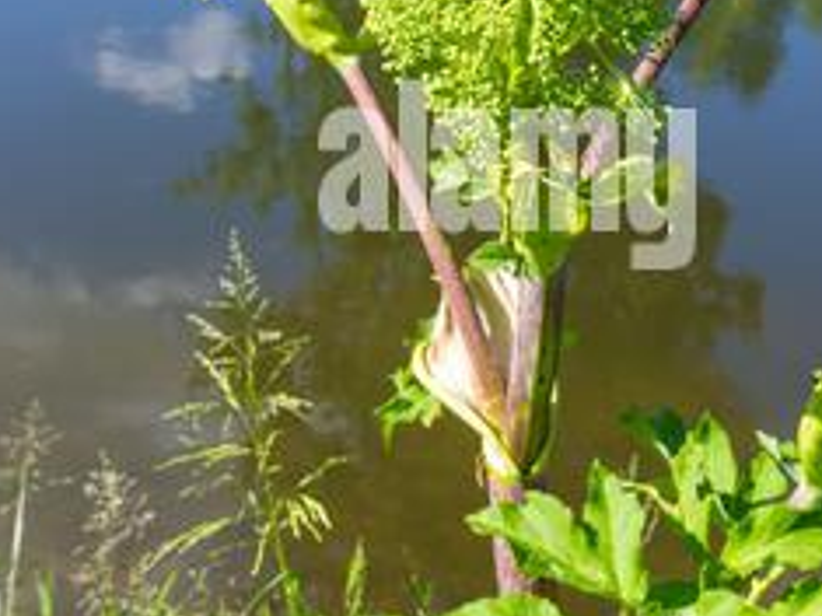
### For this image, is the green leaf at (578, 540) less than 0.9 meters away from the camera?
no

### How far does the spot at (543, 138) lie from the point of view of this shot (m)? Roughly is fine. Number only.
1.4

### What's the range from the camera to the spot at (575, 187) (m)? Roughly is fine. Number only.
1.4

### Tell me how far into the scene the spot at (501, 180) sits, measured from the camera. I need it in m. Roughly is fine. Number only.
1.4

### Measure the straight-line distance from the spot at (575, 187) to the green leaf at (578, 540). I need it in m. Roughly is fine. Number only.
0.2

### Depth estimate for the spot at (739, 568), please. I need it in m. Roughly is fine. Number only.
1.4

